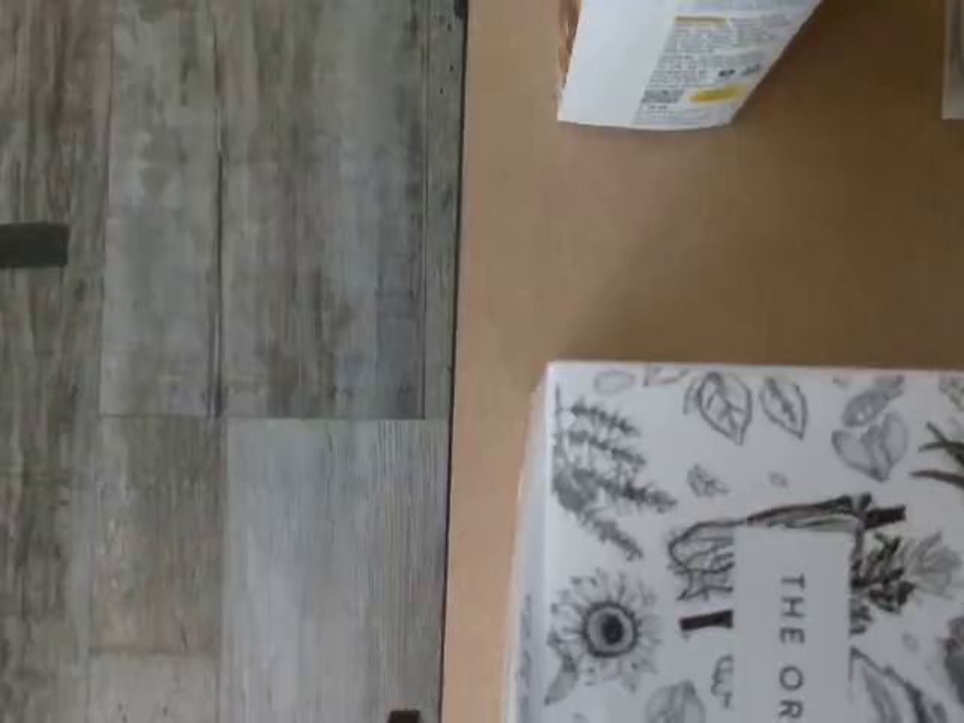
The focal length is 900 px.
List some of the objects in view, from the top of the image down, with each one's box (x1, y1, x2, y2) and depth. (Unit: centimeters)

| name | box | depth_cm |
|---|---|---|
| white packaged container | [559, 0, 819, 130] | 24.8 |
| white packaged container | [505, 363, 964, 723] | 11.8 |

